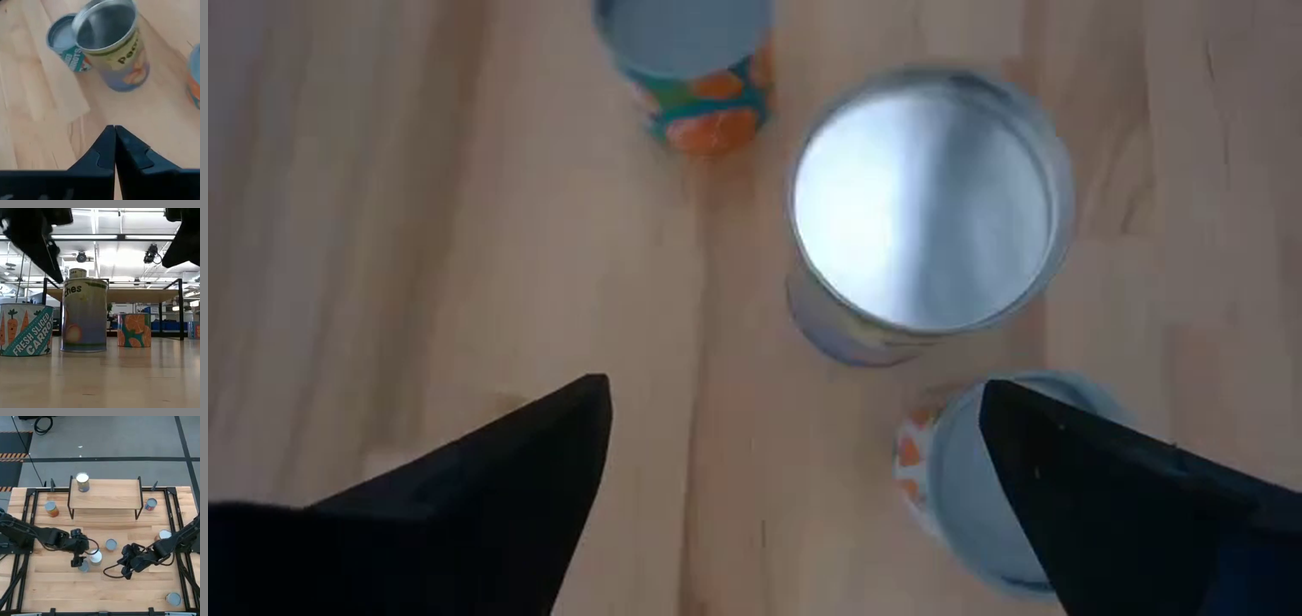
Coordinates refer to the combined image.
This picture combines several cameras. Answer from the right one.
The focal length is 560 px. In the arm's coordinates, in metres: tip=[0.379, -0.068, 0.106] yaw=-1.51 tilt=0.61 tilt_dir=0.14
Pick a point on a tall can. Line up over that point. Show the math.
Tall can: at (927, 216)
Where the gripper would land: (802, 435)
Error right in the picture ≈ 0.029 m
Error up in the picture ≈ 0.045 m
Picture right, in the arm's axes = (cos(yaw), sin(yaw)) = (cos(-1.51), sin(-1.51)) = (0.061, -0.998)
Picture up, in the arm's axes = (-sin(yaw), cos(yaw)) = (0.998, 0.061)
Move = error right × picture right + error up × picture up = 0.029 × (0.061, -0.998) + 0.045 × (0.998, 0.061) = (0.047, -0.026) m
Goal = tip + move = (0.379, -0.068) + (0.047, -0.026) = (0.426, -0.094) m
Length of the move = √(0.047² + (-0.026)²) = 0.054 m
Lined up before moving (within 0.02 m)? 0.054 ≥ 0.02, so no
